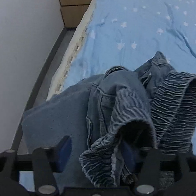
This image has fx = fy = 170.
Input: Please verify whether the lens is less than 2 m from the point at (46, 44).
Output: Yep.
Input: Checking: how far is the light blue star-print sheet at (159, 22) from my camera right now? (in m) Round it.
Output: I'd estimate 0.58 m.
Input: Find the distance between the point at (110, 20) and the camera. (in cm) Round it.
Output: The camera is 60 cm from the point at (110, 20).
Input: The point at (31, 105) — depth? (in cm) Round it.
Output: Its depth is about 107 cm.
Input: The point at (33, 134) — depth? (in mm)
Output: I'd estimate 295 mm.
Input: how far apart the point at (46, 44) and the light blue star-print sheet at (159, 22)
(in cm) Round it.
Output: Straight line: 88 cm.
